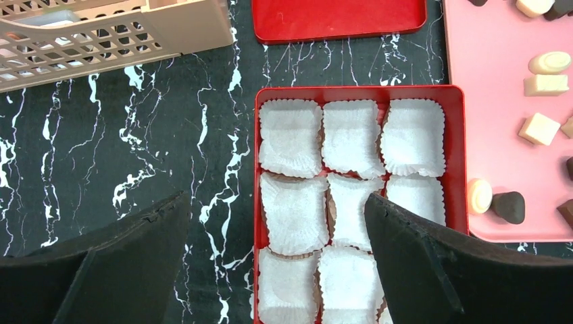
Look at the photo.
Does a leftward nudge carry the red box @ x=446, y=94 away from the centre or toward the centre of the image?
toward the centre
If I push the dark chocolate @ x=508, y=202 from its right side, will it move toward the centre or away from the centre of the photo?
toward the centre
